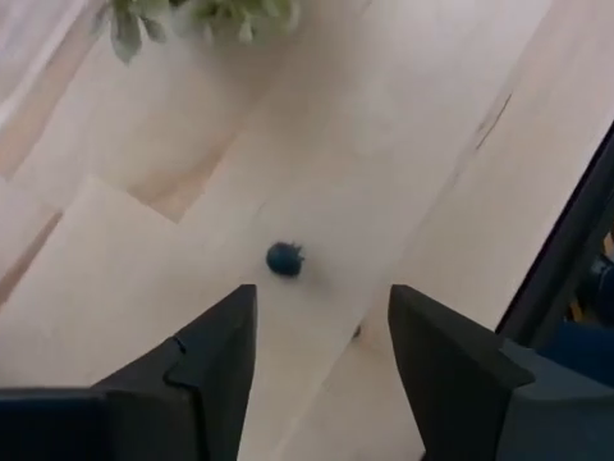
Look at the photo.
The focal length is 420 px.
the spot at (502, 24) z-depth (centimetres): 19.4
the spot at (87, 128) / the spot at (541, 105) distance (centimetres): 20.4
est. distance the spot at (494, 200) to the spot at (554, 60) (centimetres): 7.2
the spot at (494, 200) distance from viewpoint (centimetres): 18.8
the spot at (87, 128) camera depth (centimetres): 17.6
